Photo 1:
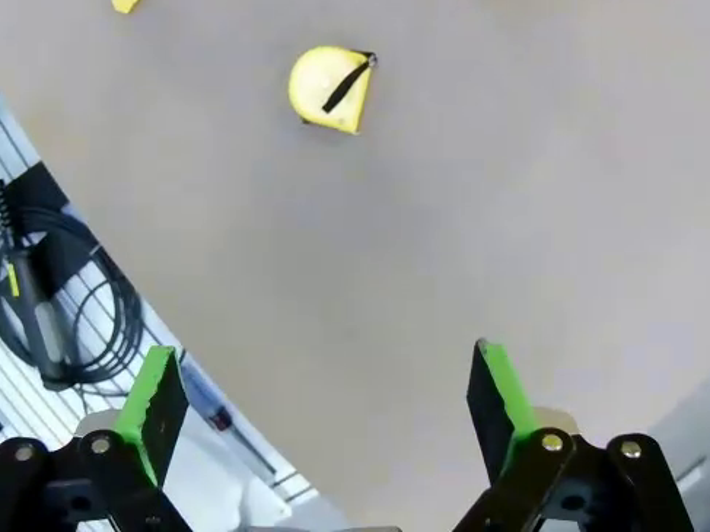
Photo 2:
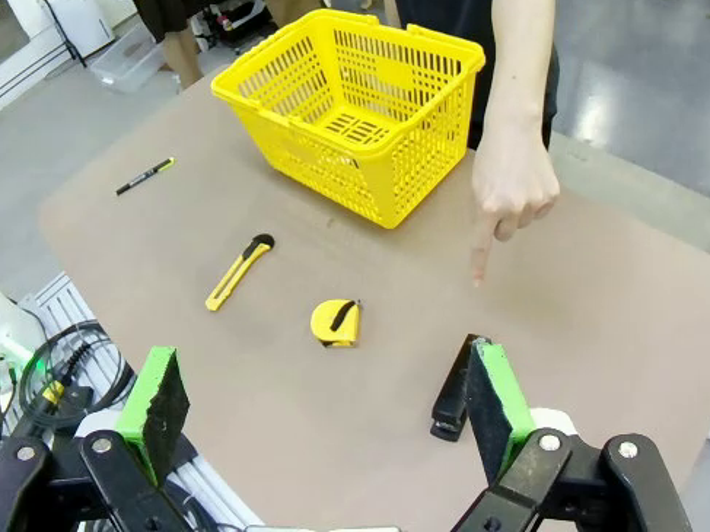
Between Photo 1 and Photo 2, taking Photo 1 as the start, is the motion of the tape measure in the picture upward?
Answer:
no
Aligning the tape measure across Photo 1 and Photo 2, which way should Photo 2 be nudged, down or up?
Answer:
up
